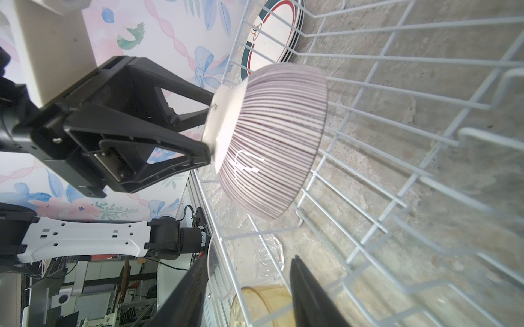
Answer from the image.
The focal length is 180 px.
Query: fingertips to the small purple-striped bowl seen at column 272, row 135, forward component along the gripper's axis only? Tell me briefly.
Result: 2.7 centimeters.
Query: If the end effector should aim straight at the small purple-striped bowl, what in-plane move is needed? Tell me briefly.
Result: Slide 1.3 centimeters to the right and 5.7 centimeters up.
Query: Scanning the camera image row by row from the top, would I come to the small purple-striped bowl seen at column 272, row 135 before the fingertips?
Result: Yes.
